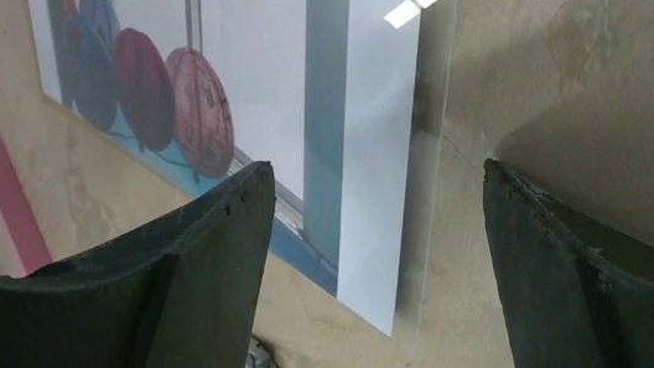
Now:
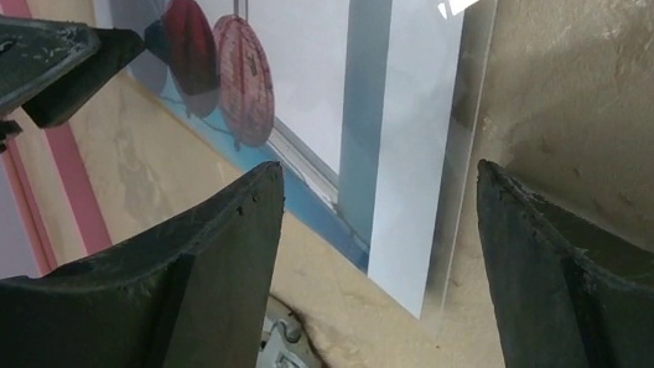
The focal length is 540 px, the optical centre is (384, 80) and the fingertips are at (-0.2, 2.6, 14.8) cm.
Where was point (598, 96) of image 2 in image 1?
[545, 113]
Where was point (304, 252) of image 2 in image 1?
[269, 281]
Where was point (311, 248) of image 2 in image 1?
[277, 276]
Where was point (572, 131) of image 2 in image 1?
[523, 148]
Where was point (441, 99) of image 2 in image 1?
[400, 122]
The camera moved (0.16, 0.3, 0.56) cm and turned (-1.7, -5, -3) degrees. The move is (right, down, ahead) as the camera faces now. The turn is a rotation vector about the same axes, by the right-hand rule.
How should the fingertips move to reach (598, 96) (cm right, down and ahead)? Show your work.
In image 1: (545, 113)
Lens distortion: small
Without the rotation = (545, 113) rotated by (1.7, 5, 3) degrees = (596, 108)
Disparity in y = 108 − 96 = 12 px
Pixels from centre = 108 − 80 = 28 px
Depth = (focal length × move down − pixels from centre × move ahead) / disparity = (540 × 0.3 − 28 × 0.56) / 12 = (162 − 15.68) / 12 = 146.32 / 12 = 12.2 cm
Right of the camera = (x − centre x) × depth / focal length = (598 − 384) × 12.2 / 540 = 4.8 cm
Down from the camera = (y − centre y) × depth / focal length = (96 − 80) × 12.2 / 540 = 0.4 cm
From the fingertips = (right, down, depth) − fingertips = (4.8, 0.4, 12.2) − (-0.2, 2.6, 14.8) = (5.0, -2.2, -2.6) cm
Between the fingers? no
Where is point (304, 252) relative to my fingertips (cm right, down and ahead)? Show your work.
In image 1: (269, 281)
Lens distortion: small
Without the rotation = (269, 281) rotated by (1.7, 5, 3) degrees = (309, 255)
Disparity in x = 309 − 304 = 5 px, too small to triangulate
Estimated depth ≈ 24.2 cm
Right of the camera = (x − centre x) × depth / focal length = (304 − 384) × 24.2 / 540 = -3.6 cm
Down from the camera = (y − centre y) × depth / focal length = (252 − 80) × 24.2 / 540 = 7.7 cm
From the fingertips = (right, down, depth) − fingertips = (-3.6, 7.7, 24.2) − (-0.2, 2.6, 14.8) = (-3.4, 5.1, 9.4) cm
Between the fingers? no
